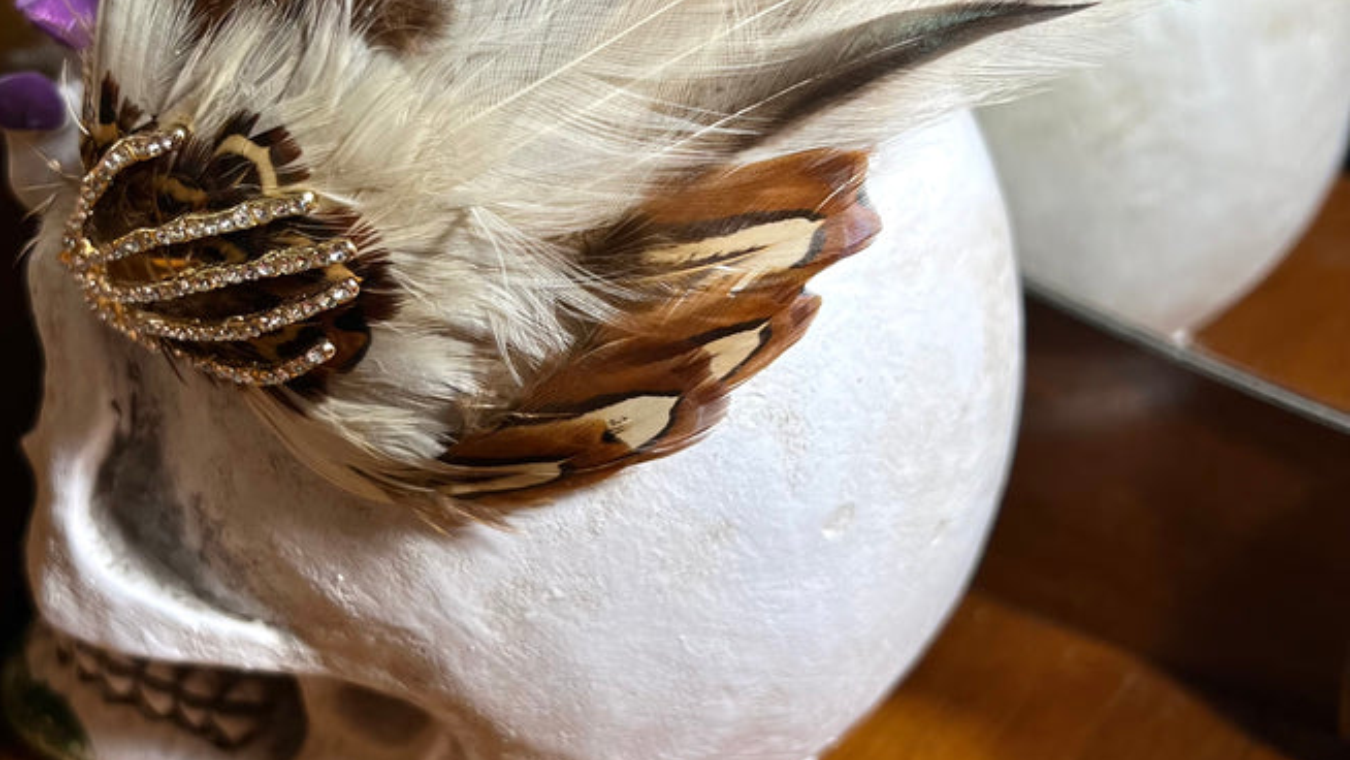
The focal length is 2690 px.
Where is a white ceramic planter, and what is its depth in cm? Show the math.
Pixel: (531, 622)
Edges: (21, 709), (998, 490)
Size in the image = √((998 − 21)² + (709 − 490)²) = 1001 px
Physical size ≈ 14.5 cm
Depth = focal length × physical size ÷ size in the image = 2690 × 14.5 ÷ 1001 = 39.0 cm
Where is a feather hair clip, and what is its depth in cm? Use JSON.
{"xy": [537, 83], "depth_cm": 33.1}
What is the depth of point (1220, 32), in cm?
48.7
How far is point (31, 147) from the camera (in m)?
0.394
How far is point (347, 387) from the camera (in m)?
0.347
